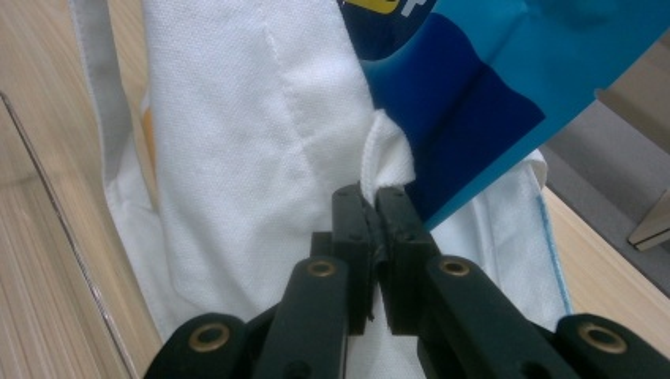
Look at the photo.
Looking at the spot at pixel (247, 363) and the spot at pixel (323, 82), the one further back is the spot at pixel (323, 82).
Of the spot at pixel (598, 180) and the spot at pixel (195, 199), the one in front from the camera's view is the spot at pixel (195, 199).
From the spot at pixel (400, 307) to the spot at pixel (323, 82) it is eighty-nine millimetres.
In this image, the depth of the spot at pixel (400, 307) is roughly seventy-eight millimetres.
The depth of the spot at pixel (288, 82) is one hundred thirty-two millimetres.
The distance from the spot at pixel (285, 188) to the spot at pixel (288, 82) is forty-two millimetres.
